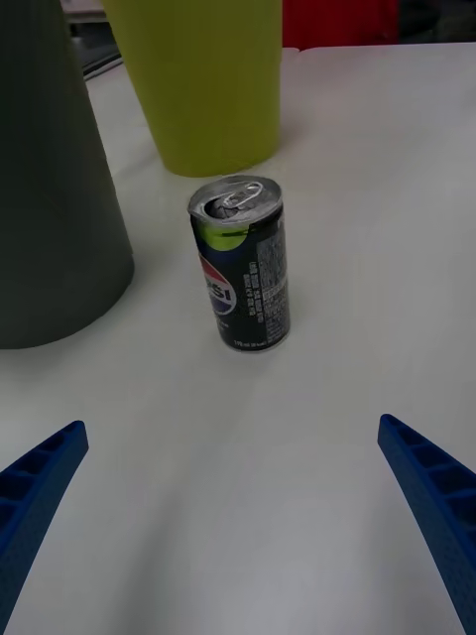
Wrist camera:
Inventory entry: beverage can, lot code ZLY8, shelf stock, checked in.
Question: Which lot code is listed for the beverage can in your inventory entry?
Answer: ZLY8

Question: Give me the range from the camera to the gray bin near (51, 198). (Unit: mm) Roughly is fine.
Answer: 243 millimetres.

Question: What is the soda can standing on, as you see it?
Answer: The soda can is standing on a white surface.

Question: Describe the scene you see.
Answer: A small, dark Pepsi can stands on a smooth white surface between two blue gripper fingers. Behind it is a yellow-green container, and a larger dark gray one is at the left. Something bright red is visible in the background.

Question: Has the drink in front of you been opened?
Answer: Yes, it looks opened.

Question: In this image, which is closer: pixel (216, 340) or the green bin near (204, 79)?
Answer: Pixel (216, 340).

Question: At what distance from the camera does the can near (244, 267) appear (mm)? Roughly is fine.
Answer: 211 millimetres.

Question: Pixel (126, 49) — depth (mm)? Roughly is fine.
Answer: 389 millimetres.

